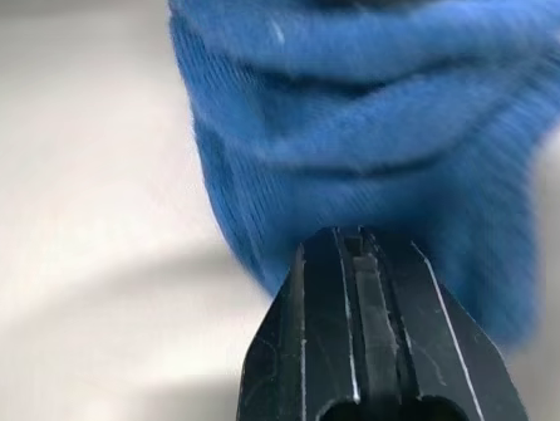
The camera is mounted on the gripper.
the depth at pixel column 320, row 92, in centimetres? Roughly 9.3 cm
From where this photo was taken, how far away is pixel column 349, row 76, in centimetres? Roughly 9.0 cm
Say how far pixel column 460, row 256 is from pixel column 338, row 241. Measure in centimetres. Roughly 2.4 cm
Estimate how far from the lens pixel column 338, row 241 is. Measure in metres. Roughly 0.080 m
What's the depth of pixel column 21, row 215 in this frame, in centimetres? Roughly 12.2 cm
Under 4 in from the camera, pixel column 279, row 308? Yes
